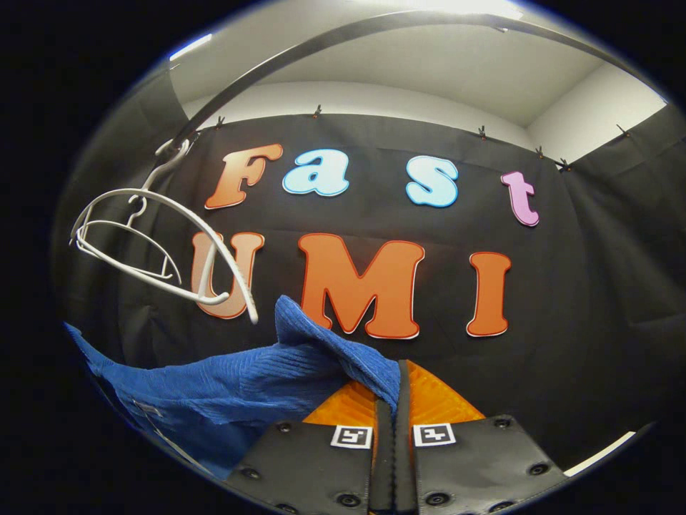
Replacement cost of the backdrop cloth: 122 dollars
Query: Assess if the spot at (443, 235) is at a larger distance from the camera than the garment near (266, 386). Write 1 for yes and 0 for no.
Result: 1
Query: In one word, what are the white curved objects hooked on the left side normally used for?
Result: Hanging
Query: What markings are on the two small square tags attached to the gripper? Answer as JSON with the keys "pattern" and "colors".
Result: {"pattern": "blocky square code", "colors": ["black", "white"]}
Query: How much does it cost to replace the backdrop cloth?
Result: 122 dollars
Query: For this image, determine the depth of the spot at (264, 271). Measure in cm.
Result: Somewhere near 69 cm.
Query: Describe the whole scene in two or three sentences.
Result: A fisheye view shows a gripper with black and orange parts holding a piece of blue fabric. White hangers are on the left, near a curved-looking rail that runs across the top. Behind them, a black cloth backdrop carries large colourful letters reading "Fast UMI".
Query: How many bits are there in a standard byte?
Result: Eight bits
